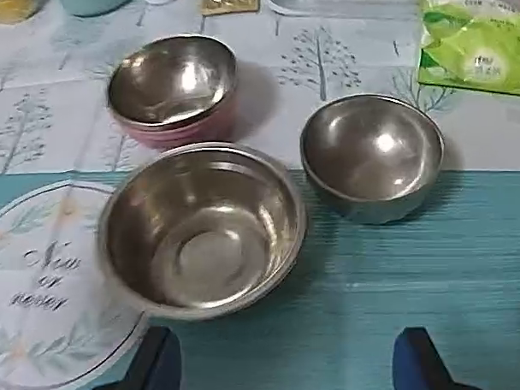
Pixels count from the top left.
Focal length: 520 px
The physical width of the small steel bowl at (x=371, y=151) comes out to 110 mm.
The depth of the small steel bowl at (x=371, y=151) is 410 mm.
